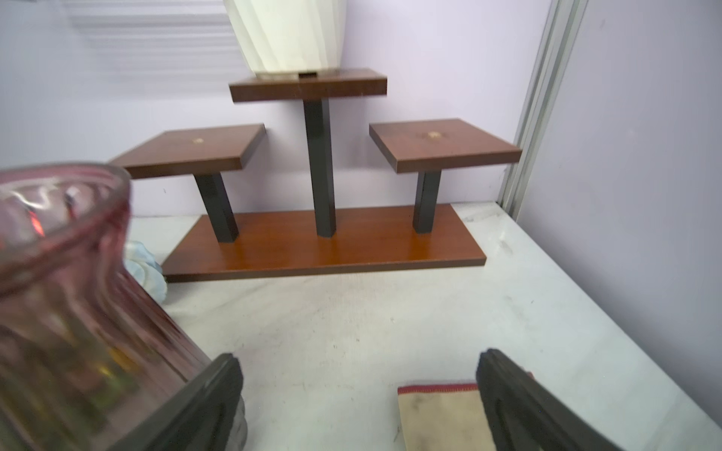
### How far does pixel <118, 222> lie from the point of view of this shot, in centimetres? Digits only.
9.8

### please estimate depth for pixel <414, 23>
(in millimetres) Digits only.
371

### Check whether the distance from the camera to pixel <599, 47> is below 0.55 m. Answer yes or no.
Yes

